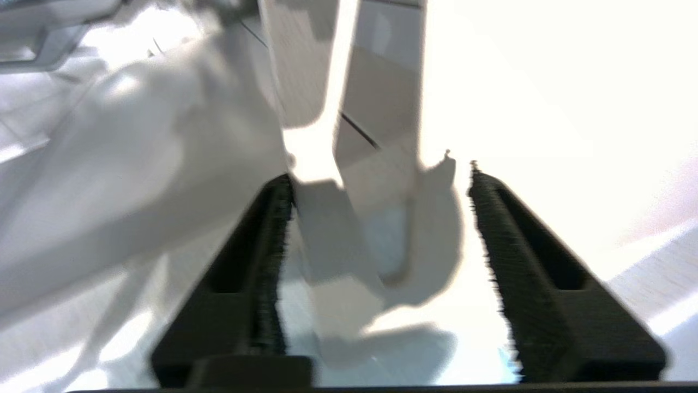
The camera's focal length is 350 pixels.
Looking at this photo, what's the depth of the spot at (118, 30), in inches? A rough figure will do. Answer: ~28 in.
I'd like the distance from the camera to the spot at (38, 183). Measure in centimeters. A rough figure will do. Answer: ~34 cm.
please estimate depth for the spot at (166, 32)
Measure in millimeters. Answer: ~736 mm.
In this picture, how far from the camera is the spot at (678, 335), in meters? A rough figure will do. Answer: ~0.23 m.
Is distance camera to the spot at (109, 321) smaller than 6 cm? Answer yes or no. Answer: No.
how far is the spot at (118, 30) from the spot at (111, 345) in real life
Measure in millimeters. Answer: ~796 mm.
